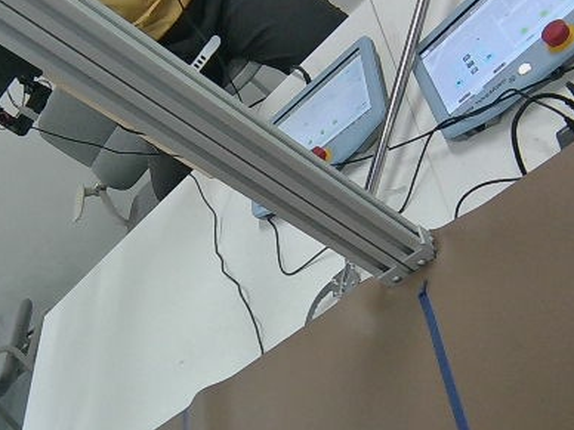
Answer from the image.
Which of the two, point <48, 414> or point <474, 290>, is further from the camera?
Ranking point <48, 414> and point <474, 290> by depth, the farther comes out as point <48, 414>.
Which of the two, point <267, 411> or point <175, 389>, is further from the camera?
Ranking point <267, 411> and point <175, 389> by depth, the farther comes out as point <175, 389>.
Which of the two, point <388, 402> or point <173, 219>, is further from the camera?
Ranking point <388, 402> and point <173, 219> by depth, the farther comes out as point <173, 219>.
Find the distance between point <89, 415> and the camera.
Looking through the camera, point <89, 415> is about 53.2 inches away.
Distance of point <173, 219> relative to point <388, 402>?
The distance from point <388, 402> to point <173, 219> is 35.4 inches.
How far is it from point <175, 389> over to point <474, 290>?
The straight-line distance between point <175, 389> and point <474, 290> is 26.4 inches.
